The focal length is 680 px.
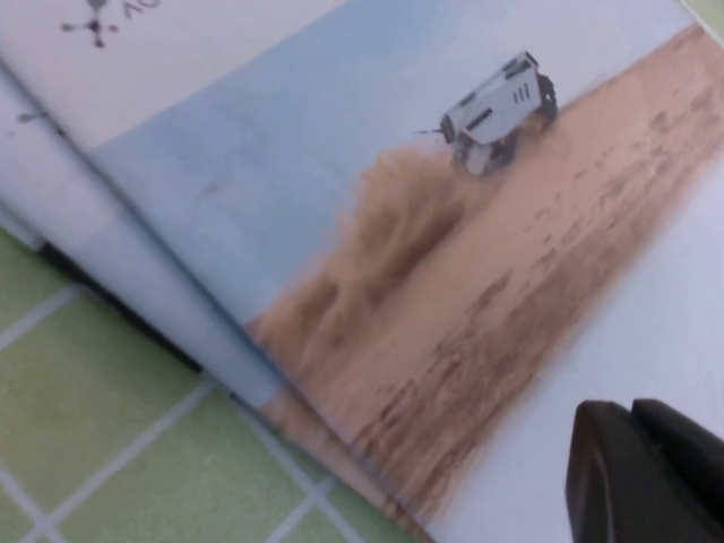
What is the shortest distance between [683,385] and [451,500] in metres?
0.092

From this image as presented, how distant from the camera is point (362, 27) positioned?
235 millimetres

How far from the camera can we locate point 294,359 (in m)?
0.187

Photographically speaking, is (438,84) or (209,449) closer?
(209,449)

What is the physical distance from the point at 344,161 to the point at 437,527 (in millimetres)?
111

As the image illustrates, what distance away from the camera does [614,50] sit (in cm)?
26.8

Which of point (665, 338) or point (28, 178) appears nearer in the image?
point (28, 178)

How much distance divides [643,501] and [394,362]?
0.118m

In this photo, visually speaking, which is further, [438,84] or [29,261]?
[438,84]

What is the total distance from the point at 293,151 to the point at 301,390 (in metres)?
0.074

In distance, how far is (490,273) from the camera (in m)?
0.216

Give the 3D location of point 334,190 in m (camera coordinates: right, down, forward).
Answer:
(-0.007, -0.028, 0.209)

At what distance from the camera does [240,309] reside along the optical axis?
0.187 meters

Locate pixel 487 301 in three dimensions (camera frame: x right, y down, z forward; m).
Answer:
(0.040, 0.007, 0.212)

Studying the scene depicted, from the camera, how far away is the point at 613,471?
0.288ft

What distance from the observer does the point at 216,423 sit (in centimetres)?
18.0

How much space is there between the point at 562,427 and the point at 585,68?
0.450 ft

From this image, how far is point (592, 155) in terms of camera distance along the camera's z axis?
24.6 centimetres

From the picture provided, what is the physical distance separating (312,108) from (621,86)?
12.4 cm

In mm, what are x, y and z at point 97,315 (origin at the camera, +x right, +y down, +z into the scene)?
(-68, 9, 181)

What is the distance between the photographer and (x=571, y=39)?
0.262m
